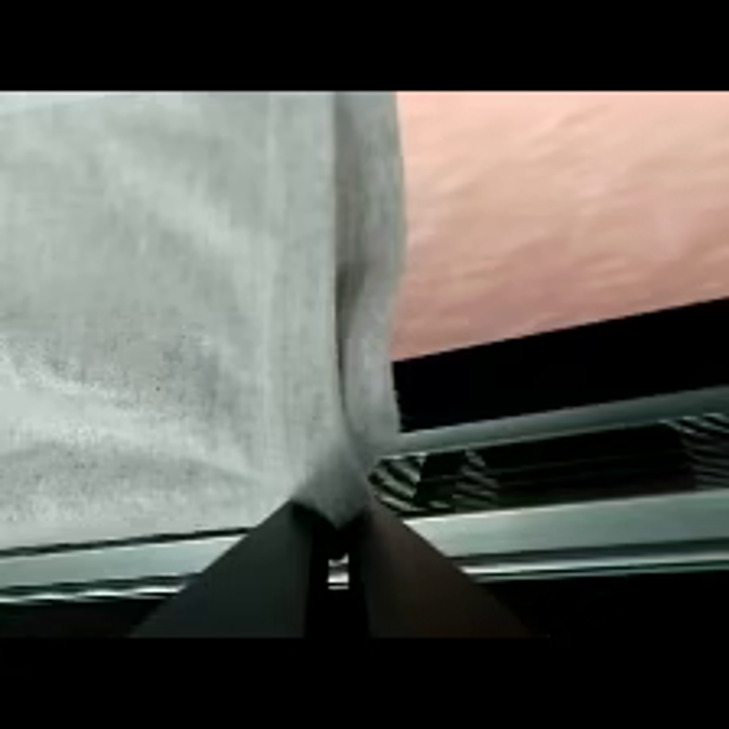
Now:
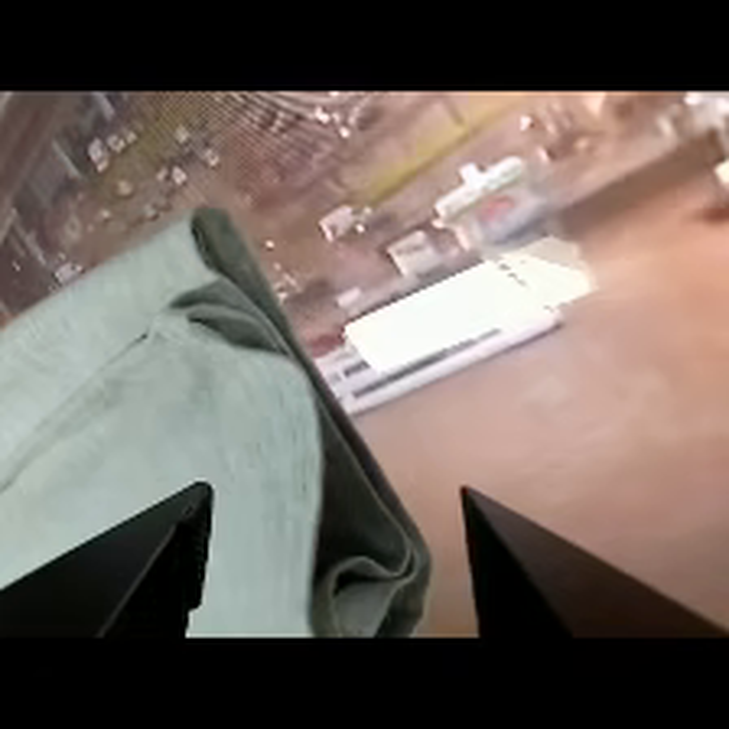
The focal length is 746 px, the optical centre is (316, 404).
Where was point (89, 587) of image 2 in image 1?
on the gripper
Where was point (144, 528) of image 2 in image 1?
on the gripper
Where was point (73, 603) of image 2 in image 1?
on the gripper
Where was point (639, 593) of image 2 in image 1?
on the gripper
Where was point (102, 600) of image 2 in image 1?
on the gripper
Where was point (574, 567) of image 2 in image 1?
on the gripper
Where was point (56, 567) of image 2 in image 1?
on the gripper
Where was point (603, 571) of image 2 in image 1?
on the gripper
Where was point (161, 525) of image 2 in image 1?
on the gripper
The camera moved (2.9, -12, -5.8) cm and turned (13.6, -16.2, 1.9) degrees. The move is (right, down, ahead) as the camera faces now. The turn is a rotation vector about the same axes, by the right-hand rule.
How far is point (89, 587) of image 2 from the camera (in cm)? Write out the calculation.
Same point in image 1: it moves with the camera, so can't triangulate
Estimated depth: about 14.0 cm
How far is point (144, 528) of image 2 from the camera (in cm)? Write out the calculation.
Same point in image 1: it moves with the camera, so can't triangulate
Estimated depth: about 16.8 cm
